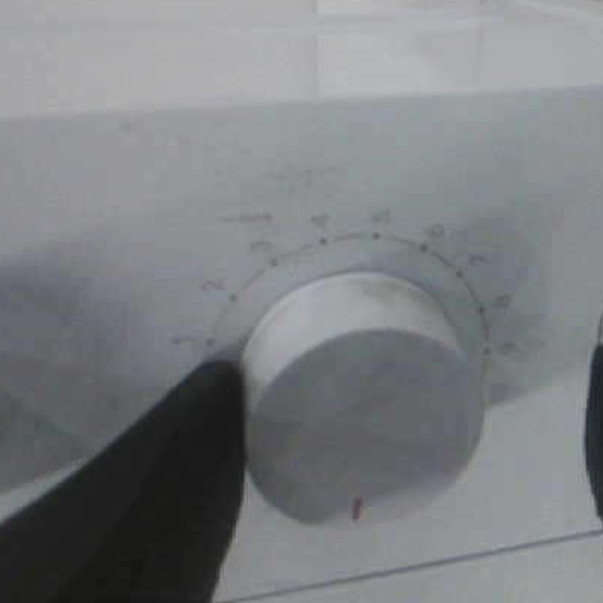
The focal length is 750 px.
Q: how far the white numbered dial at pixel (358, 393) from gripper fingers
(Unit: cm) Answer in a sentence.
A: From the fingertips, the distance to the white numbered dial at pixel (358, 393) comes to 1.3 centimetres.
